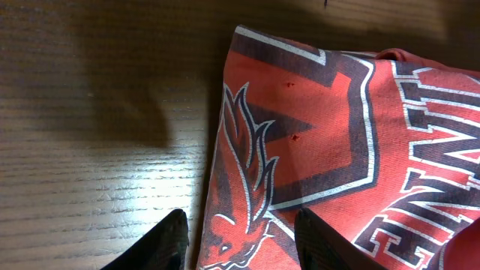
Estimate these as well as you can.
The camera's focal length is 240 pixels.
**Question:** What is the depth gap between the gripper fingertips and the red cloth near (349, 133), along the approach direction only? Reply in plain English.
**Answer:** Depth-wise, along the approach, the red cloth near (349, 133) lies in front of the fingers by 1.9cm.

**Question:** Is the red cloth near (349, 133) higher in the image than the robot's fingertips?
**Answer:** Yes.

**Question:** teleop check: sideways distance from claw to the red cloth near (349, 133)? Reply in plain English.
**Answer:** The side offset from the fingertips to the red cloth near (349, 133) works out to 4.5cm to the right.

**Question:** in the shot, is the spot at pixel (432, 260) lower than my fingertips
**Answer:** Yes.

